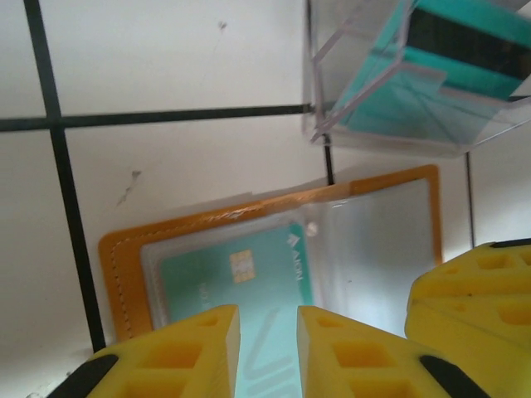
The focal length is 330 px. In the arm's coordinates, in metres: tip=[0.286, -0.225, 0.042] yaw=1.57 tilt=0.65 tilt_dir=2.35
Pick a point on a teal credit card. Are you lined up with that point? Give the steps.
Teal credit card: pixel (241, 274)
Where the gripper would land if lowered vertically: (228, 292)
Error right in the picture ≈ 0.005 m
Error up in the picture ≈ 0.006 m
Picture right, in the arm's axes = (cos(yaw), sin(yaw)) = (cos(1.57), sin(1.57)) = (0.001, 1.000)
Picture up, in the arm's axes = (-sin(yaw), cos(yaw)) = (-1.000, 0.001)
Move = error right × picture right + error up × picture up = 0.005 × (0.001, 1.000) + 0.006 × (-1.000, 0.001) = (-0.006, 0.005) m
Goal = tip + move = (0.286, -0.225) + (-0.006, 0.005) = (0.280, -0.220) m
Length of the move = √((-0.006)² + 0.005²) = 0.008 m
Lined up (within 0.02 m)? 0.008 < 0.02, so yes
